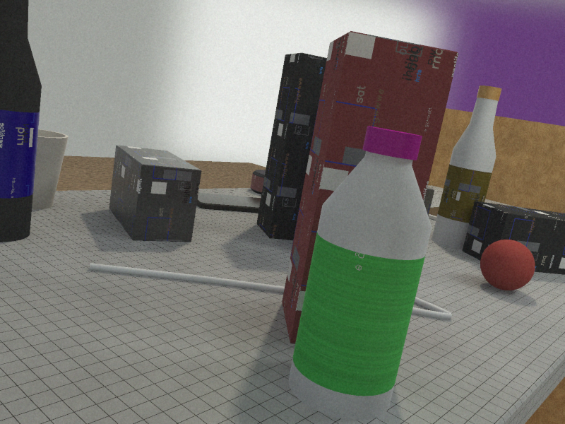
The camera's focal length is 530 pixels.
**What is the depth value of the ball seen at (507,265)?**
Approximately 22.5in

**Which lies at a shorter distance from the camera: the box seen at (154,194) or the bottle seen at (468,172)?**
The box

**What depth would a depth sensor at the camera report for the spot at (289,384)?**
Approximately 12.4in

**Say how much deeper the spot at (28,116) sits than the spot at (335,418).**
Approximately 6.6in

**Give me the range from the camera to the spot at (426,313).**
Approximately 18.5in

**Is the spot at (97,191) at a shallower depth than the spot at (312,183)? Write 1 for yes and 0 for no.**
0

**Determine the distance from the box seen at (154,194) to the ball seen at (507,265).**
Approximately 14.9in

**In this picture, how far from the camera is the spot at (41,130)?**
Approximately 24.3in

